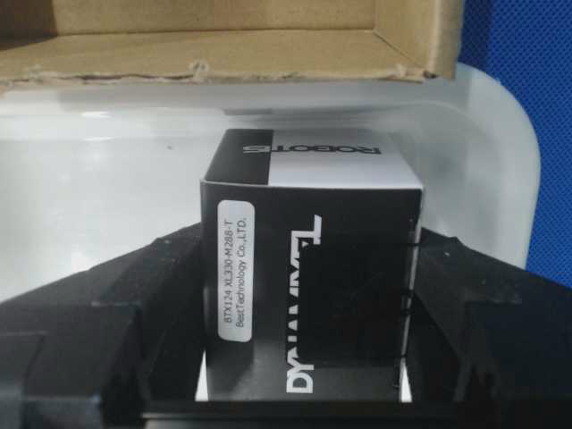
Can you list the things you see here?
A black and white box, a cardboard box, a white bin, black gripper fingers and a blue surface.
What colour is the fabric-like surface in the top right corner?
Blue.
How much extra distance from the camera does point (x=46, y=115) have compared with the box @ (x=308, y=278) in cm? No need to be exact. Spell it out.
five centimetres
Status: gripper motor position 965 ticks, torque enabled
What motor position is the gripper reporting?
The gripper motor position is 965 ticks.
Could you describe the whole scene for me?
Two dark gripper fingers are on either side of a small printed box inside a white plastic container. The edge of an open cardboard box crosses the top of the view, and a blue textured surface shows at the right.
